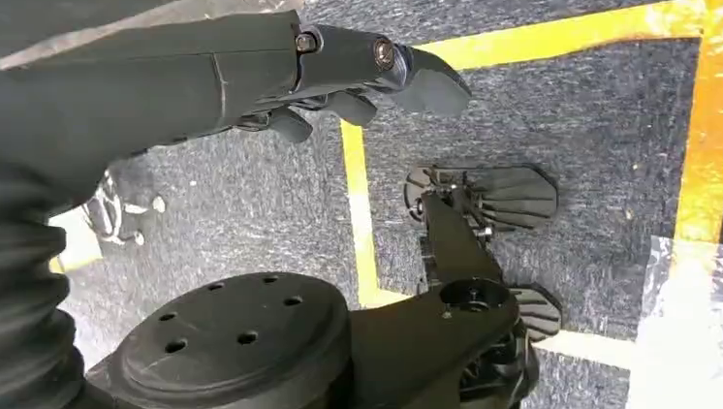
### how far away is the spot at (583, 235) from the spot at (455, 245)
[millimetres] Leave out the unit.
309

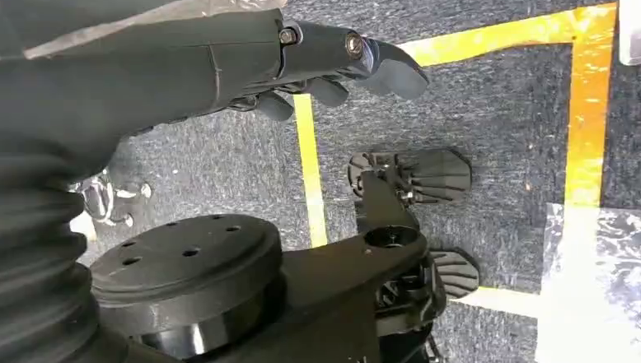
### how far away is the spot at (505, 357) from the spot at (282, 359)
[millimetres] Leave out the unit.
652

